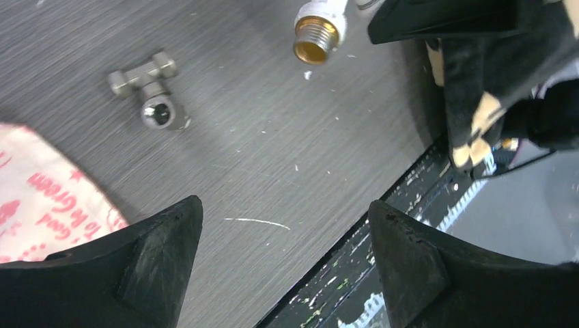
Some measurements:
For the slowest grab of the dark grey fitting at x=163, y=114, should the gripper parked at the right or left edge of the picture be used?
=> Right
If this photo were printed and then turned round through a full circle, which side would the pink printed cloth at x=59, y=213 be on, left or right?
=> Left
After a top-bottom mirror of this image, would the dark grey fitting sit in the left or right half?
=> Left
